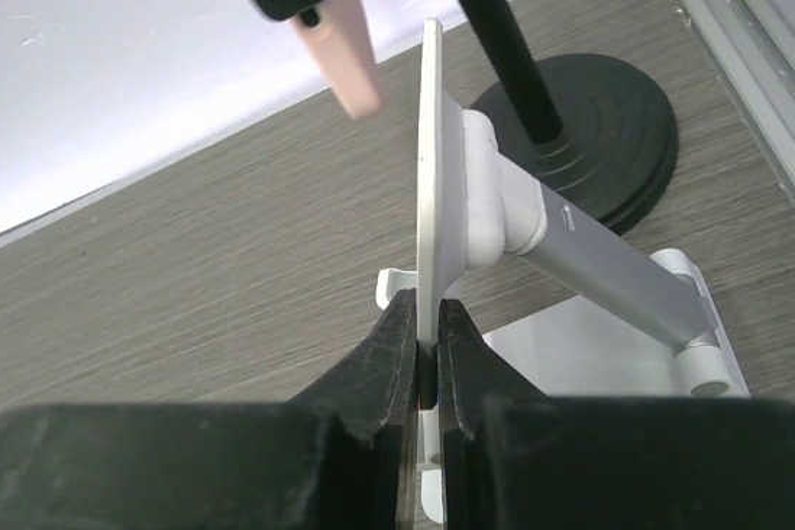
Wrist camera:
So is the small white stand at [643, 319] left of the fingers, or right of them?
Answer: right
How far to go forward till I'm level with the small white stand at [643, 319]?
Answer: Approximately 0.010m.
